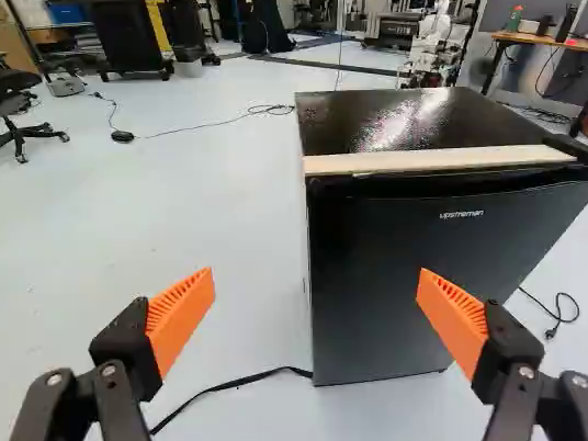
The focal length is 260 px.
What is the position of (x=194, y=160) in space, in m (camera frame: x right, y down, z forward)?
(-0.741, -0.452, 2.047)

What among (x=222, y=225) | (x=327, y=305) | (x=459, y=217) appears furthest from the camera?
(x=222, y=225)

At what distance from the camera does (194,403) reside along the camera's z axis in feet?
2.81

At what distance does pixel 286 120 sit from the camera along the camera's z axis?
102.64 inches

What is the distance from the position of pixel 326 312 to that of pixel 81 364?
3.146 ft

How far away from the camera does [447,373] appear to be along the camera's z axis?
2.806 ft

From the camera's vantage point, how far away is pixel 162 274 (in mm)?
1250

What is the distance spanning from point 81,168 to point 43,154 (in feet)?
1.82

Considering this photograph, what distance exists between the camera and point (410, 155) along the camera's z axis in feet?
1.30

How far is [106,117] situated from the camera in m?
2.81

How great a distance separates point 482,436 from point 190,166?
2.10m

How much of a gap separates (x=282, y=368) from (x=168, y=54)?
15.122 feet

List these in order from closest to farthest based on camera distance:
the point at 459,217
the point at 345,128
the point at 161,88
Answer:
the point at 459,217, the point at 345,128, the point at 161,88

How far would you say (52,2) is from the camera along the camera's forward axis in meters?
2.86

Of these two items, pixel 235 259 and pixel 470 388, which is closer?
pixel 470 388

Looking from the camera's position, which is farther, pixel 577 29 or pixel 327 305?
pixel 577 29

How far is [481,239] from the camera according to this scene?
0.42 m

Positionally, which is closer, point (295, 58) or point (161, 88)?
point (161, 88)

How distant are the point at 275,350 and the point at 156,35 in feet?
15.08

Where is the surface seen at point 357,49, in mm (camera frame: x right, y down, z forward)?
(1309, -3521, 5220)

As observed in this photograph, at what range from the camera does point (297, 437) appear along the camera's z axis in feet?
2.52

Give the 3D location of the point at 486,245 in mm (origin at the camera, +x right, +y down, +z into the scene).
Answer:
(340, 44, 429)

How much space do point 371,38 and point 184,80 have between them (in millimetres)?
3842
